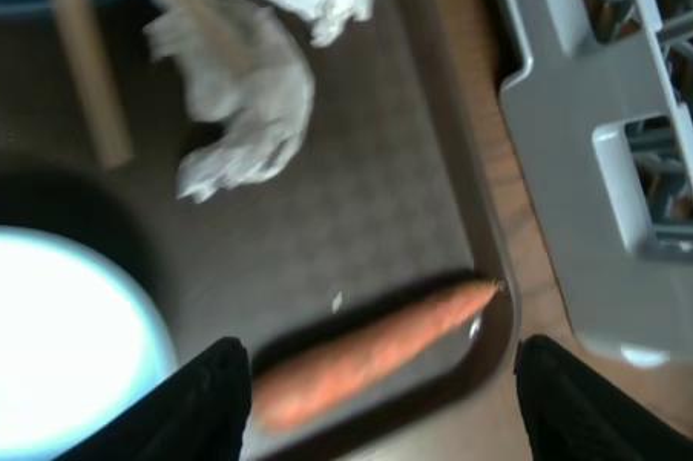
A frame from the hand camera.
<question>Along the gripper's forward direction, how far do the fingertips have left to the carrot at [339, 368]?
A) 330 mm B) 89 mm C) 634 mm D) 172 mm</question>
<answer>B)</answer>
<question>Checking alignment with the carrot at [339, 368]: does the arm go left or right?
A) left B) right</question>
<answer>A)</answer>
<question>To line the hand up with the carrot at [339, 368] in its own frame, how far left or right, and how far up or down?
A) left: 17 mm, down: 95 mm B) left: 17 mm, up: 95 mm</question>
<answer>A)</answer>
